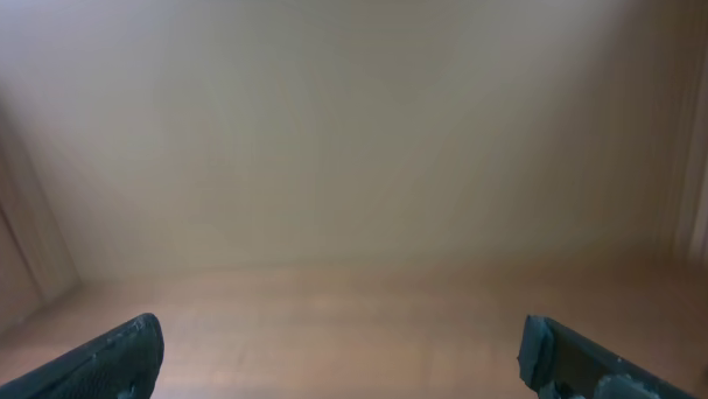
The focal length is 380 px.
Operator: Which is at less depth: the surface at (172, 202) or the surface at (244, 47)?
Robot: The surface at (244, 47)
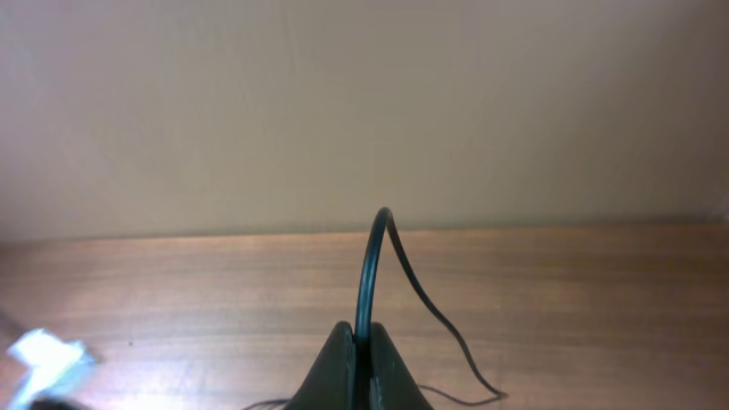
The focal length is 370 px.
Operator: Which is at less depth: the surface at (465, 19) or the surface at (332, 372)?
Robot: The surface at (332, 372)
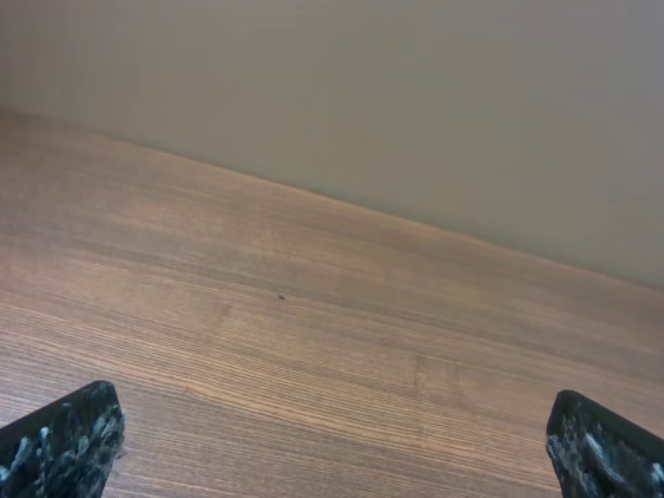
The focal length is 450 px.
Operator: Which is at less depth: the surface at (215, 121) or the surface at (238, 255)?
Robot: The surface at (238, 255)
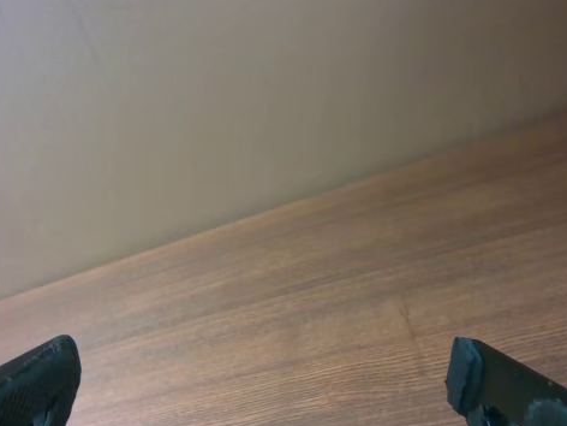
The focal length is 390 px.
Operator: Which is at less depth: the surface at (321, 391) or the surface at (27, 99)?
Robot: The surface at (321, 391)
